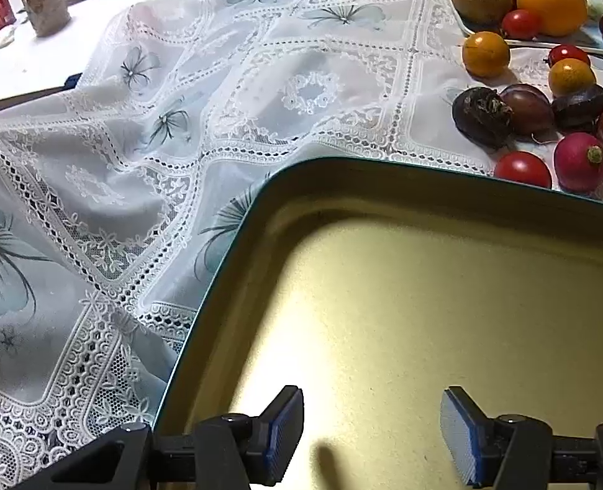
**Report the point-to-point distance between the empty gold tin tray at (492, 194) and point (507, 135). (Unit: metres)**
0.065

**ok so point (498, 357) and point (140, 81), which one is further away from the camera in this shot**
point (140, 81)

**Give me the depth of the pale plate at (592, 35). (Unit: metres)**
0.374

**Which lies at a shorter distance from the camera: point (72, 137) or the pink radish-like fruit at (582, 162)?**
pink radish-like fruit at (582, 162)

